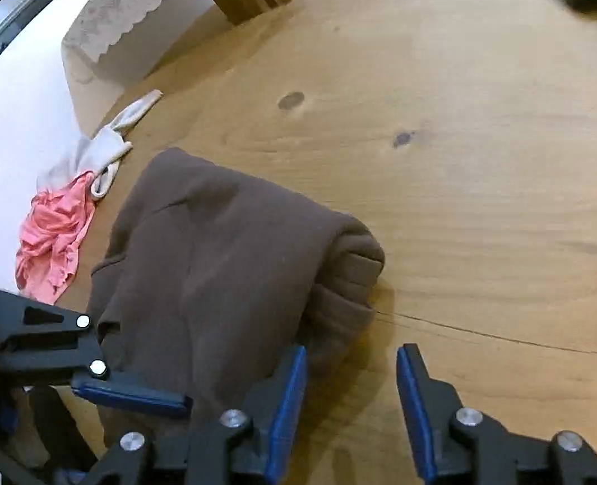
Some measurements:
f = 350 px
The camera sees the point at column 260, row 282 at a depth of 14.3 centimetres.
The point at column 588, row 363 is at a depth of 10.8 centimetres.
The point at column 244, row 338 has a depth from the camera of 13.8 centimetres.
